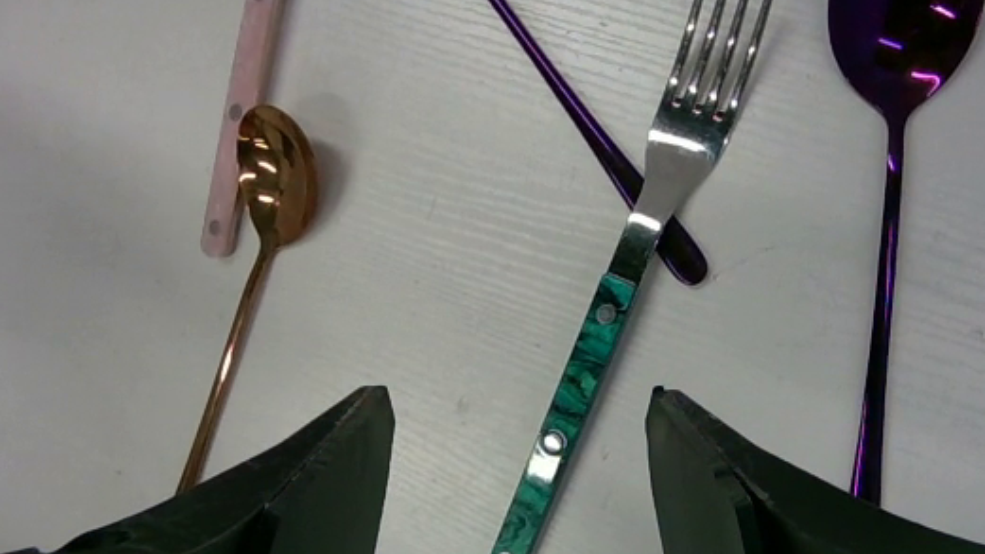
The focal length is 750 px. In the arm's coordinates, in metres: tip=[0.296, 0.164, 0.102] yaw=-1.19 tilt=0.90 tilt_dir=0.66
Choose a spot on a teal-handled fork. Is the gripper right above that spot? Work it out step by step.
Teal-handled fork: pixel (692, 131)
Spot straight below the gripper: (624, 361)
Gap right in the picture ~ 0.024 m
Gap up in the picture ~ 0.072 m
Picture right, in the arm's axes = (cos(yaw), sin(yaw)) = (cos(-1.19), sin(-1.19)) = (0.372, -0.928)
Picture up, in the arm's axes = (-sin(yaw), cos(yaw)) = (0.928, 0.372)
Move = gap right * picture right + gap up * picture up = 0.024 * (0.372, -0.928) + 0.072 * (0.928, 0.372) = (0.076, 0.005) m
New position = tip + move = (0.296, 0.164) + (0.076, 0.005) = (0.372, 0.169) m
Distance to move = sqrt(0.076**2 + 0.005**2) = 0.076 m
Lined up (within 0.02 m)? 0.076 >= 0.02, so no
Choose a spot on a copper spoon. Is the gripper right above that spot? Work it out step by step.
Copper spoon: pixel (280, 184)
Spot straight below the gripper: (624, 361)
Gap right in the picture ~ -0.117 m
Gap up in the picture ~ 0.062 m
Picture right, in the arm's axes = (cos(yaw), sin(yaw)) = (cos(-1.19), sin(-1.19)) = (0.372, -0.928)
Picture up, in the arm's axes = (-sin(yaw), cos(yaw)) = (0.928, 0.372)
Move = gap right * picture right + gap up * picture up = -0.117 * (0.372, -0.928) + 0.062 * (0.928, 0.372) = (0.014, 0.132) m
New position = tip + move = (0.296, 0.164) + (0.014, 0.132) = (0.310, 0.296) m
Distance to move = sqrt(0.014**2 + 0.132**2) = 0.133 m
Lined up (within 0.02 m)? 0.133 >= 0.02, so no
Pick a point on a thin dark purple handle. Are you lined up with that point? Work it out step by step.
Thin dark purple handle: pixel (679, 250)
Spot straight below the gripper: (624, 361)
Gap right in the picture ~ 0.019 m
Gap up in the picture ~ 0.036 m
Picture right, in the arm's axes = (cos(yaw), sin(yaw)) = (cos(-1.19), sin(-1.19)) = (0.372, -0.928)
Picture up, in the arm's axes = (-sin(yaw), cos(yaw)) = (0.928, 0.372)
Move = gap right * picture right + gap up * picture up = 0.019 * (0.372, -0.928) + 0.036 * (0.928, 0.372) = (0.040, -0.004) m
New position = tip + move = (0.296, 0.164) + (0.040, -0.004) = (0.336, 0.160) m
Distance to move = sqrt(0.040**2 + (-0.004)**2) = 0.040 m
Lined up (within 0.02 m)? 0.040 >= 0.02, so no
